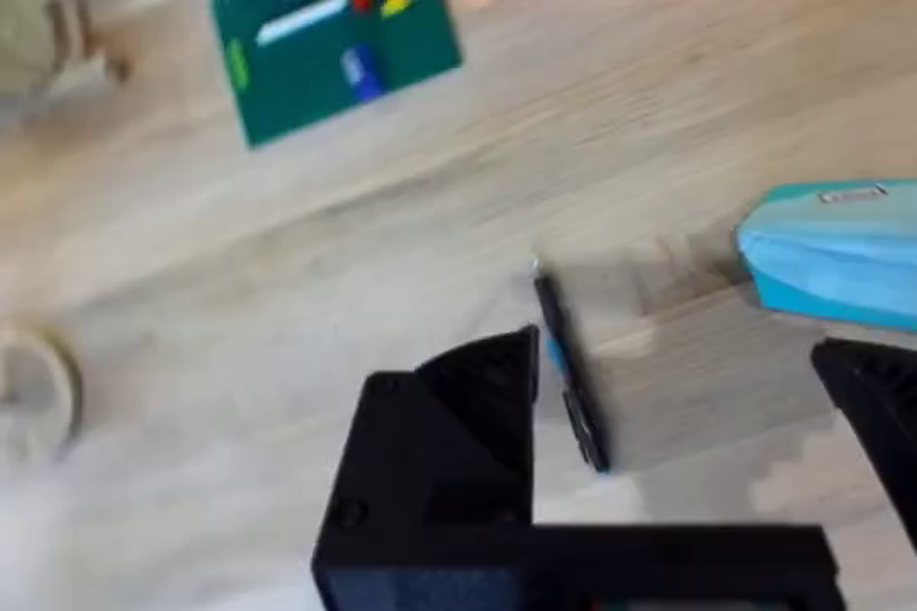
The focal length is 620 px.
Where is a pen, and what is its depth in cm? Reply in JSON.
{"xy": [579, 397], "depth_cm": 39.4}
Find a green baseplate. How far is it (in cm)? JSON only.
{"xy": [292, 85], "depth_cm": 44.5}
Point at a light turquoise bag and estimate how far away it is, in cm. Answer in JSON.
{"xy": [914, 255], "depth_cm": 29.3}
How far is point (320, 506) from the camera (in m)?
0.428
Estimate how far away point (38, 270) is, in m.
0.478
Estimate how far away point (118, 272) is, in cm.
46.6
